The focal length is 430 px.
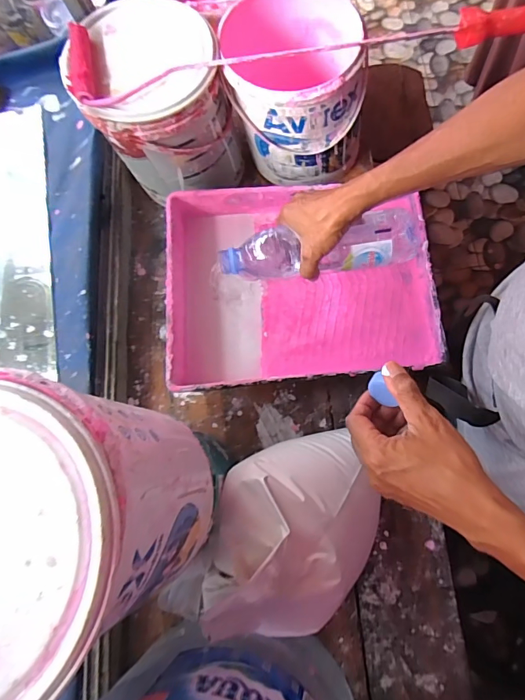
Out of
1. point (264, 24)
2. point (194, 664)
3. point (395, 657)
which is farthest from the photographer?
point (264, 24)

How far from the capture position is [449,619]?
503mm

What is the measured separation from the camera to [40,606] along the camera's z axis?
240mm

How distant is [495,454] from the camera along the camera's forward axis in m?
0.418

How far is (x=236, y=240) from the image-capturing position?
0.655 m

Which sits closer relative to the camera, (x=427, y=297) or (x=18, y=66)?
(x=427, y=297)

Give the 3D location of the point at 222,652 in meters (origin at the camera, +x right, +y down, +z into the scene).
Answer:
(-0.027, 0.269, 0.414)

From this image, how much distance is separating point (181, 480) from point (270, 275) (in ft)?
0.836

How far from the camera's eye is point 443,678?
492 mm

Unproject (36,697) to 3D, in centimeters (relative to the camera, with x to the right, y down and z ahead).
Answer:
(-9.9, 16.0, 23.2)

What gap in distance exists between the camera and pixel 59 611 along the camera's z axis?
0.782 ft

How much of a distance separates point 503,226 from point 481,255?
5.60 inches

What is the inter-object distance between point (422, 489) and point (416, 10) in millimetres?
2067

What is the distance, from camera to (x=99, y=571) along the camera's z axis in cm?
23.6

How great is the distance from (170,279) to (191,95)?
0.724 ft

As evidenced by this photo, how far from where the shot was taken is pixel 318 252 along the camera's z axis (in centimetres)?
46.3

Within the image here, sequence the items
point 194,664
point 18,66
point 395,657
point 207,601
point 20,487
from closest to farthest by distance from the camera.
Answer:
point 20,487 < point 194,664 < point 207,601 < point 395,657 < point 18,66

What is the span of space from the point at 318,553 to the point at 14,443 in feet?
1.005

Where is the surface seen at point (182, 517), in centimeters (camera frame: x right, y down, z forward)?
(-5.3, 12.6, 35.4)

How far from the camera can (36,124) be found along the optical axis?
2.526 feet

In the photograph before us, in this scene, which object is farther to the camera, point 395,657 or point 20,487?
point 395,657

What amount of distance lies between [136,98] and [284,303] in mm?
301

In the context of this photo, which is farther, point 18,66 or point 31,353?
point 18,66
